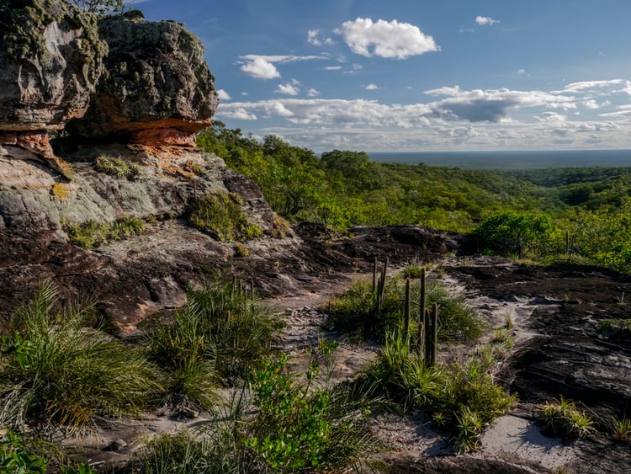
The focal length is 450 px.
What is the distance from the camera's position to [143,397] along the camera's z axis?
223 inches

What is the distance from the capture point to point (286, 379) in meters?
4.62

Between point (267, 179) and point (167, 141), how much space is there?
679 centimetres

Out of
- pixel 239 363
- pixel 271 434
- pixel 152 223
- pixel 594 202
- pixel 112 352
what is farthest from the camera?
pixel 594 202

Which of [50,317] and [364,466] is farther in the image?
[50,317]

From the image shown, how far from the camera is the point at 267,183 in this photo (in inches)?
808

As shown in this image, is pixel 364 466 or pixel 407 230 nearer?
pixel 364 466

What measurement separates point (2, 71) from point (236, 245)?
22.6ft

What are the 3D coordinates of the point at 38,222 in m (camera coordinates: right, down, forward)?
(-5.72, -0.30, 9.19)

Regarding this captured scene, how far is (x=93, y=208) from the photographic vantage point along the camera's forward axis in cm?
1084

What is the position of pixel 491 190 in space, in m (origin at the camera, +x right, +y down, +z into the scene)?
(30.04, -7.89, 75.88)

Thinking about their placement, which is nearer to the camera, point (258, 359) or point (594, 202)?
point (258, 359)

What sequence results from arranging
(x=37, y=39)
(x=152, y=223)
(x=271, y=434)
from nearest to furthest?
(x=271, y=434), (x=37, y=39), (x=152, y=223)

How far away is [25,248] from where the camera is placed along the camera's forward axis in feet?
28.7

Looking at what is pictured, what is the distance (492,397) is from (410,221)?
79.7ft

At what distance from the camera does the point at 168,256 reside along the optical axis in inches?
440

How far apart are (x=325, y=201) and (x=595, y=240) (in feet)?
41.9

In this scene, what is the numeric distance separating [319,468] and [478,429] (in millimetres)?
2408

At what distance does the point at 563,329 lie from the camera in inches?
369

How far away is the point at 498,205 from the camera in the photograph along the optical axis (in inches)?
1907

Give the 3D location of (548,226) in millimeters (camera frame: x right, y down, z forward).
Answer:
(10866, -472, 20797)

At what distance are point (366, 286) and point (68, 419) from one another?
7203 mm

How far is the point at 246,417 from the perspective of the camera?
562 centimetres
